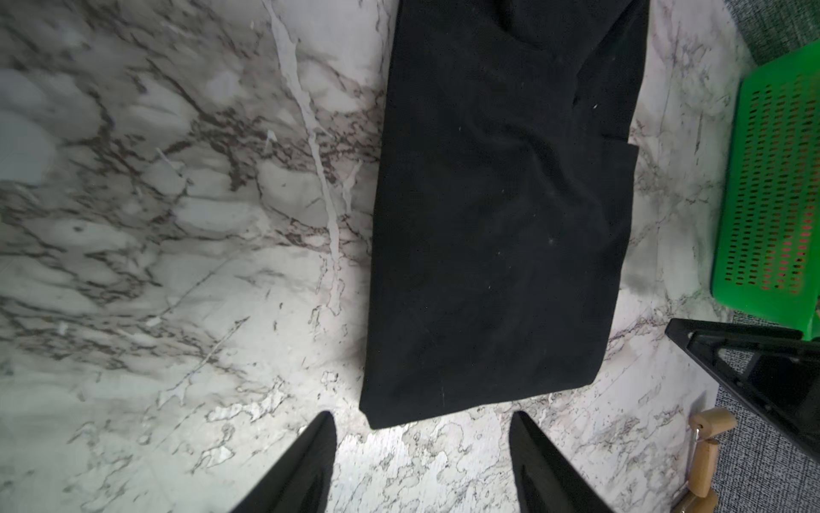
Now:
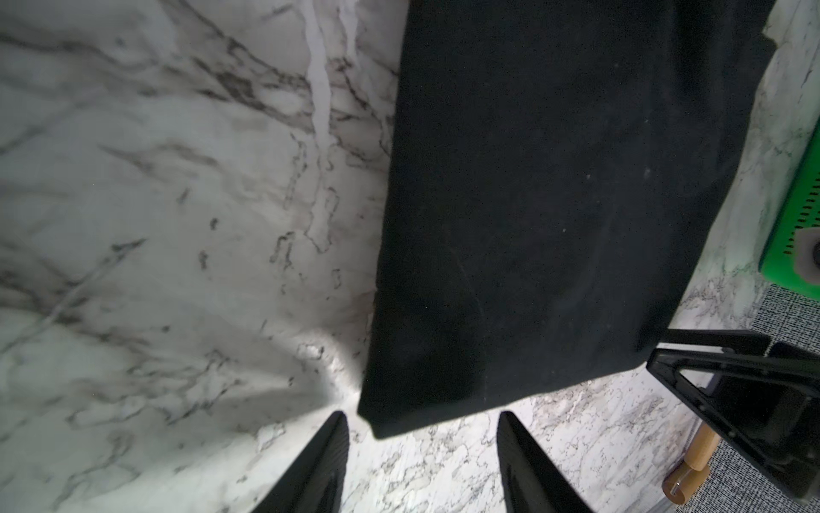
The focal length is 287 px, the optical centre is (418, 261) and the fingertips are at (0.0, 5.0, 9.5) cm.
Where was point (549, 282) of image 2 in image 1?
[484, 322]
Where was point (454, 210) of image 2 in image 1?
[411, 284]
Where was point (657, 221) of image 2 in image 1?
[570, 272]
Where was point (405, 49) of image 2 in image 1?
[376, 203]
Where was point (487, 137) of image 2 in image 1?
[427, 241]
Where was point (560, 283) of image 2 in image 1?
[492, 322]
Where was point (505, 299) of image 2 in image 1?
[452, 335]
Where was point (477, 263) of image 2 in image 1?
[429, 314]
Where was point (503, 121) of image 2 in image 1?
[434, 233]
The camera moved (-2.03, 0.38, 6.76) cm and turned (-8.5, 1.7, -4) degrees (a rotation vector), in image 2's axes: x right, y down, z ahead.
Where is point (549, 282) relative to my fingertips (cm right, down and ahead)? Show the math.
In image 1: (484, 322)
Lens distortion: small
With the camera's turn undone = (484, 322) rotated by (8.5, -1.7, 4) degrees = (471, 282)
Disparity in x = 471 − 549 = -78 px
Pixels from centre = 471 − 418 = 53 px
Depth = (focal length × move right − pixels from centre × move ahead) ÷ disparity = (287 × (-2.03) − 53 × 6.76) ÷ (-78) = (-582.61 − 358.28) ÷ (-78) = -940.89 ÷ (-78) = 12.1 cm
Right of the camera = (x − centre x) × depth ÷ focal length = (549 − 418) × 12.1 ÷ 287 = 5.5 cm
Down from the camera = (y − centre y) × depth ÷ focal length = (282 − 261) × 12.1 ÷ 287 = 0.9 cm
From the fingertips = (right, down, depth) − fingertips = (5.5, 0.9, 12.1) − (0.0, 5.0, 9.5) = (5.5, -4.1, 2.6) cm
Would closing now pinch that exact spot? no
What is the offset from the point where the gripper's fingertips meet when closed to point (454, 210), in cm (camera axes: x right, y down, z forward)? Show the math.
In image 1: (411, 284)
Lens distortion: small
With the camera's turn undone = (411, 284) rotated by (8.5, -1.7, 4) degrees = (402, 241)
Disparity in x = 402 − 454 = -52 px
Pixels from centre = 402 − 418 = -16 px
Depth = (focal length × move right − pixels from centre × move ahead) ÷ disparity = (287 × (-2.03) − (-16) × 6.76) ÷ (-52) = (-582.61 − (-108.16)) ÷ (-52) = -474.45 ÷ (-52) = 9.1 cm
Right of the camera = (x − centre x) × depth ÷ focal length = (454 − 418) × 9.1 ÷ 287 = 1.1 cm
Down from the camera = (y − centre y) × depth ÷ focal length = (210 − 261) × 9.1 ÷ 287 = -1.6 cm
From the fingertips = (right, down, depth) − fingertips = (1.1, -1.6, 9.1) − (0.0, 5.0, 9.5) = (1.1, -6.6, -0.4) cm
Would closing now pinch that exact spot? no
